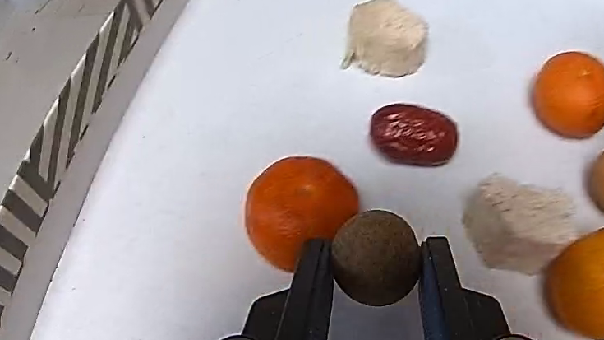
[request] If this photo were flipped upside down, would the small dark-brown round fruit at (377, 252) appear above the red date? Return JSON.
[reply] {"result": "yes"}
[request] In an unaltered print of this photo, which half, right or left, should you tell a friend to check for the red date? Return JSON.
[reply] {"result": "right"}
